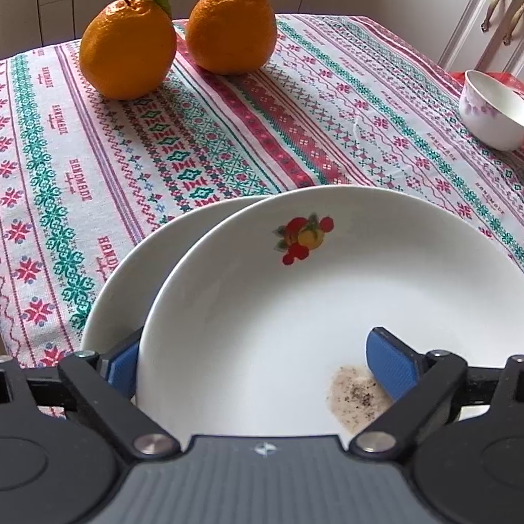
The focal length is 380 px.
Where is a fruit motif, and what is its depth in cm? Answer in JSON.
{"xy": [301, 235], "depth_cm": 16.5}
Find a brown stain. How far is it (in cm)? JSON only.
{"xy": [358, 400], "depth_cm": 14.2}
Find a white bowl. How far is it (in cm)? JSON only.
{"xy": [495, 114], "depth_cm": 31.7}
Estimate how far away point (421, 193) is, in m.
0.28
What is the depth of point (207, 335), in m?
0.14
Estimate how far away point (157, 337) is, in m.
0.12
